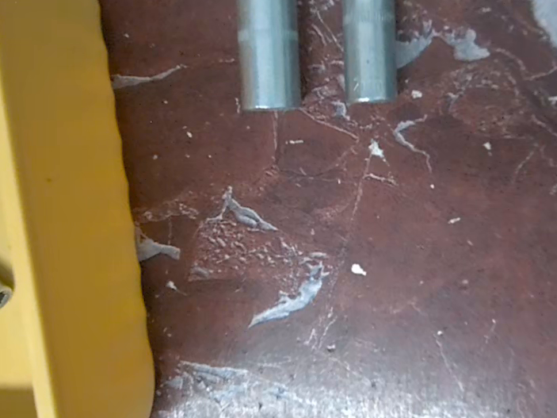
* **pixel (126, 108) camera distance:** 215 mm.
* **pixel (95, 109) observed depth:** 197 mm.
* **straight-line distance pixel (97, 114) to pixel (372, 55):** 100 mm.
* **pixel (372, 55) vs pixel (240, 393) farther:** Pixel (240, 393).
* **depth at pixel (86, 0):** 198 mm.
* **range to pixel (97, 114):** 198 mm.
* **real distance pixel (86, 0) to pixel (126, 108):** 38 mm.
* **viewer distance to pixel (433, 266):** 180 mm.
